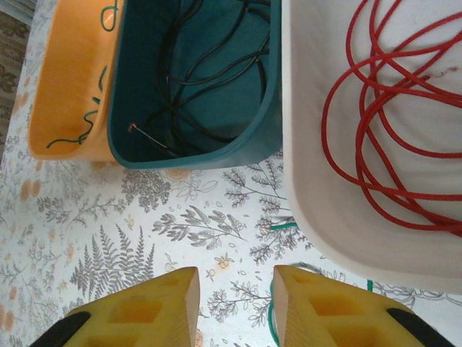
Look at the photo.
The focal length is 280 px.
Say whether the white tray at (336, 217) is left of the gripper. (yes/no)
No
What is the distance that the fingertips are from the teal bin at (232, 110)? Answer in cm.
18.5
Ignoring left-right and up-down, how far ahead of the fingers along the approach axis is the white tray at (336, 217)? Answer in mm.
64
